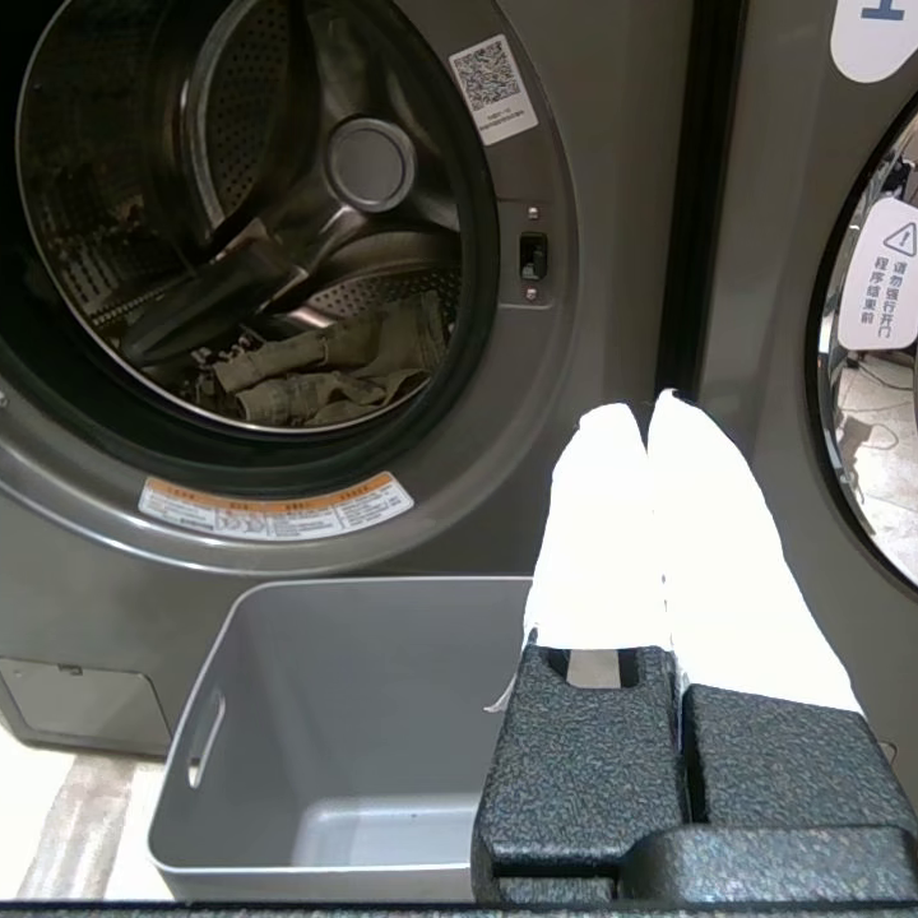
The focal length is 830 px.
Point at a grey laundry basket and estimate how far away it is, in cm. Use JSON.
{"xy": [332, 750], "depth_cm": 81.3}
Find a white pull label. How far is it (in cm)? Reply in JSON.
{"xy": [898, 244], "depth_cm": 51.8}
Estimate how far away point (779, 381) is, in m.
0.589
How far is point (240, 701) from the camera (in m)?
0.676
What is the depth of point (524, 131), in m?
0.526
